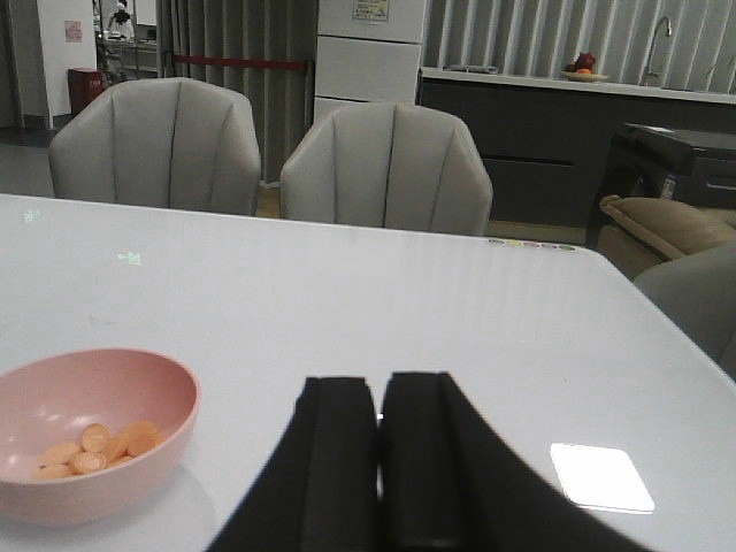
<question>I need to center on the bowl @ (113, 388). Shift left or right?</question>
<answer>left</answer>
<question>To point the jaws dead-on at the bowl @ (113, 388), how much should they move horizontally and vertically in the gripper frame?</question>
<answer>17.5 centimetres left / 14.4 centimetres down</answer>
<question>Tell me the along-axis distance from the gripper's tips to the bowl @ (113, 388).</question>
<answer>roughly 23.3 centimetres</answer>
